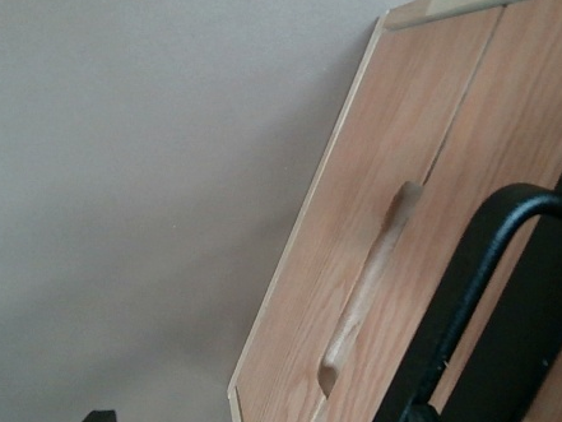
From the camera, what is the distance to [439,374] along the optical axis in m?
0.137

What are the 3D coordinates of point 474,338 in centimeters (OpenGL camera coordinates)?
(6.5, -4.3, -16.3)

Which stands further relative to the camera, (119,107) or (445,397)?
(119,107)

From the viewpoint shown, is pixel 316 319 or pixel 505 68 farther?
pixel 316 319

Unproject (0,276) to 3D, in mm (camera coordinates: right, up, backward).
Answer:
(-193, -45, -344)

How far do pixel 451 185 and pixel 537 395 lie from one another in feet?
0.314

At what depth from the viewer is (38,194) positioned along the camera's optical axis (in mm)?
335

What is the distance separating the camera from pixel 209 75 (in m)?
0.336

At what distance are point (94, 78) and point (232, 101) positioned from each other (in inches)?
3.50

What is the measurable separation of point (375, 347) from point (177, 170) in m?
0.194

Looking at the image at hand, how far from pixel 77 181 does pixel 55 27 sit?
0.317ft

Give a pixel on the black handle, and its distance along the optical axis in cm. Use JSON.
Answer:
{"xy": [454, 304], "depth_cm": 13.5}

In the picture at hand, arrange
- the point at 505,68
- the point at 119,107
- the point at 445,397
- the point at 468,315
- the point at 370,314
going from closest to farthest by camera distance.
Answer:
the point at 468,315, the point at 445,397, the point at 505,68, the point at 370,314, the point at 119,107

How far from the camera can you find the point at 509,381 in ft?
0.467

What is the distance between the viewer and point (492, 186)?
0.183 m

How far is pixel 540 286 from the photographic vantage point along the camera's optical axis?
143 millimetres

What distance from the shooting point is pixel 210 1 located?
325mm

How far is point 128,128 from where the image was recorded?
0.335 meters
